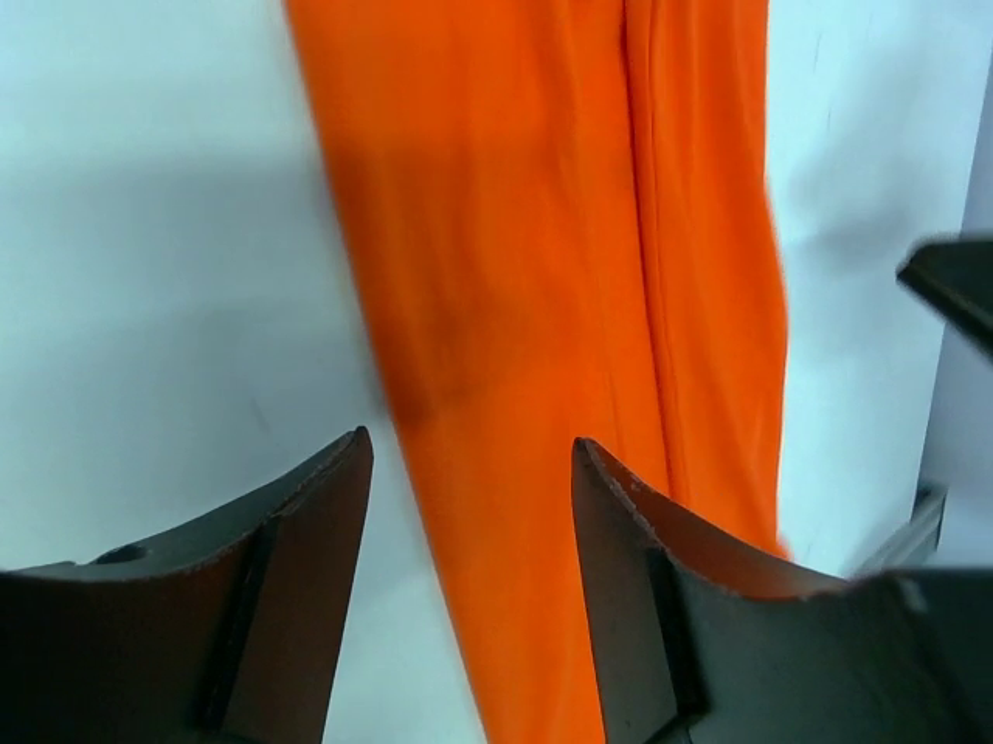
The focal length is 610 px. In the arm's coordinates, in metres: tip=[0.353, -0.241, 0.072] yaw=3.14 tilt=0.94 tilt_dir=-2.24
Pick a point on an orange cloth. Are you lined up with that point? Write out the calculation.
Orange cloth: pixel (543, 254)
Where the gripper would land if it went straight down: (360, 403)
Gap right in the image ≈ 0.070 m
Gap up in the image ≈ 0.047 m
Image right, in the arm's axes = (cos(yaw), sin(yaw)) = (cos(3.14), sin(3.14)) = (-1.000, 0.002)
Image up, in the arm's axes = (-sin(yaw), cos(yaw)) = (-0.002, -1.000)
Move = gap right * image right + gap up * image up = 0.070 * (-1.000, 0.002) + 0.047 * (-0.002, -1.000) = (-0.070, -0.047) m
Goal = tip + move = (0.353, -0.241) + (-0.070, -0.047) = (0.283, -0.288) m
Distance to move = sqrt((-0.070)^2 + (-0.047)^2) = 0.084 m
Lined up (within 0.02 m)? 0.084 >= 0.02, so no
